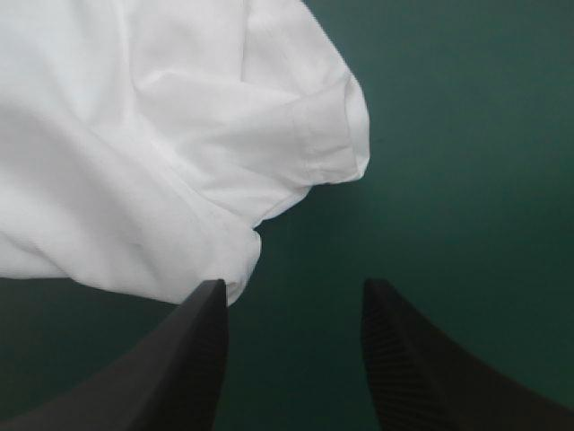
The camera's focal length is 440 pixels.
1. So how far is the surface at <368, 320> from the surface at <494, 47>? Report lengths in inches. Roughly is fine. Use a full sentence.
The surface at <368, 320> and the surface at <494, 47> sit about 7 inches from each other.
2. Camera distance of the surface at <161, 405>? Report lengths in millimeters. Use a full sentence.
From the viewpoint of this photo, the surface at <161, 405> is 67 millimeters away.
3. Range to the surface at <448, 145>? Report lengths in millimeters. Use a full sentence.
From the viewpoint of this photo, the surface at <448, 145> is 220 millimeters away.
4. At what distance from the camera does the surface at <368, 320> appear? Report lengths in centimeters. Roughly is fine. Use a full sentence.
The surface at <368, 320> lies at roughly 11 centimeters from the camera.
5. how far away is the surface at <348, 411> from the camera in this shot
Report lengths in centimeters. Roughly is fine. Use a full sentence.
Looking through the camera, the surface at <348, 411> is about 24 centimeters away.
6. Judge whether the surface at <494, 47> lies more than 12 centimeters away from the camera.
yes
